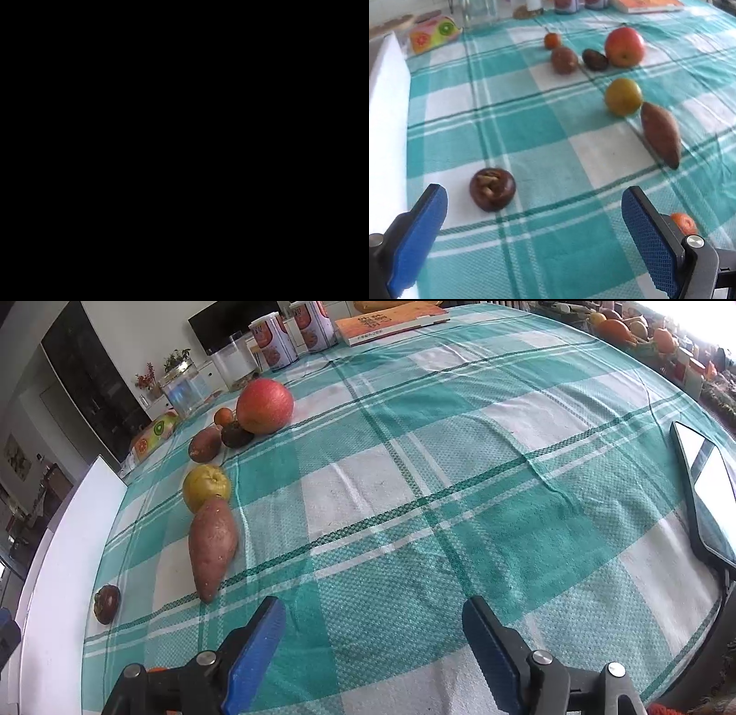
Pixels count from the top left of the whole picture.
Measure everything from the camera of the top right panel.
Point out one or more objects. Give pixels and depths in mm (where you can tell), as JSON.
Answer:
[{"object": "white box", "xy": [378, 108], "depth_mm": 232}, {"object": "checked cloth", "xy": [536, 259], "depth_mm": 213}, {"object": "dark fruit", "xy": [493, 190], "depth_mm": 235}, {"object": "small orange", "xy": [683, 224]}]

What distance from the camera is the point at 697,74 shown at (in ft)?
1.249

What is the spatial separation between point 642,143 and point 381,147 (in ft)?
0.950

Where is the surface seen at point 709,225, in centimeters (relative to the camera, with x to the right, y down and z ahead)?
(15.8, 7.9, 21.4)

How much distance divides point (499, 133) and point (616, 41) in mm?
228

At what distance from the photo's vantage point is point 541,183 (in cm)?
26.6

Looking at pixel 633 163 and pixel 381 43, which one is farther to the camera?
pixel 381 43

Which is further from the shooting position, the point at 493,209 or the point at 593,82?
the point at 593,82

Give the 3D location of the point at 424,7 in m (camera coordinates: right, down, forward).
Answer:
(-1.364, -1.489, 2.181)

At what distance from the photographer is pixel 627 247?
0.213 metres

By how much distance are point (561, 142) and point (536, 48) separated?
0.803 feet

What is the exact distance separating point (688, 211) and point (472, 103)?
315 mm

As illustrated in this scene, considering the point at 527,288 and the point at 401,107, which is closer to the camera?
the point at 527,288

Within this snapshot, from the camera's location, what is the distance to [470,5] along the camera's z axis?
491 mm

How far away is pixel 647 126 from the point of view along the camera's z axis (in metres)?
0.280

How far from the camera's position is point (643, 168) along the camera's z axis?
0.268 m

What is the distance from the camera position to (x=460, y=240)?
22.4cm

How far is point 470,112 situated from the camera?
0.345 metres
